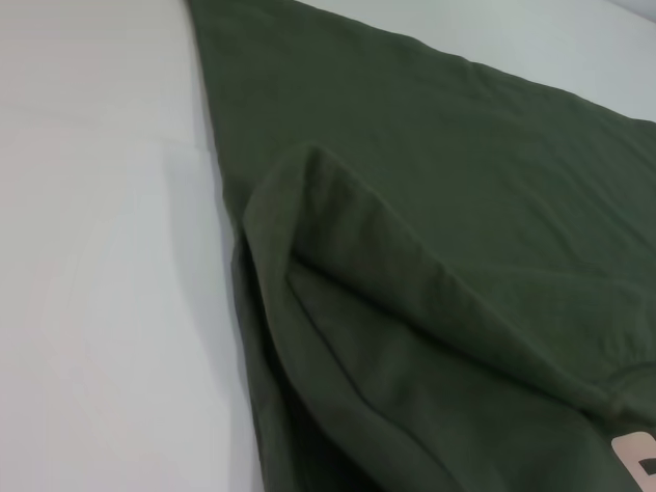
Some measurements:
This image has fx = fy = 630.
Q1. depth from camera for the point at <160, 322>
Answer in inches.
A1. 9 in

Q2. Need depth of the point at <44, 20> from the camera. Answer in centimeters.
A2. 31 cm

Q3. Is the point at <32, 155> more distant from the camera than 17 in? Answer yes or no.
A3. no

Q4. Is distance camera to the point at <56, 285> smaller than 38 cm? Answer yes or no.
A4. yes

